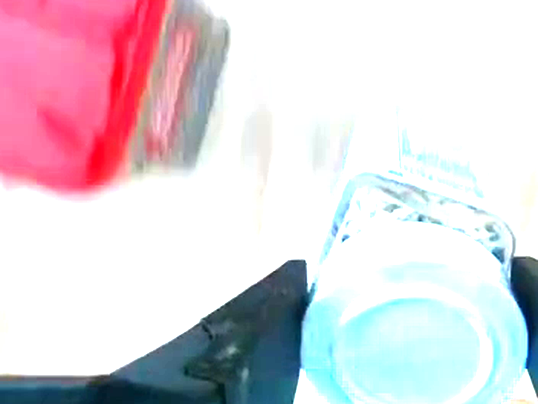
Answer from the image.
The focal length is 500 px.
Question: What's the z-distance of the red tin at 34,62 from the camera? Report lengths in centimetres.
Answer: About 11.4 cm.

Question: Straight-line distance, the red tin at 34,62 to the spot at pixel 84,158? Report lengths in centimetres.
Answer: About 2.2 cm.

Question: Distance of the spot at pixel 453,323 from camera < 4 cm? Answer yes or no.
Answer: No.

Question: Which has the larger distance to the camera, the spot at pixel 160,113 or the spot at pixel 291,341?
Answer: The spot at pixel 160,113.

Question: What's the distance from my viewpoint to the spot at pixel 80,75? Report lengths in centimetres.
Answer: About 11.3 cm.

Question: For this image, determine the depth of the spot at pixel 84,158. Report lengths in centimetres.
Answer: About 11.6 cm.

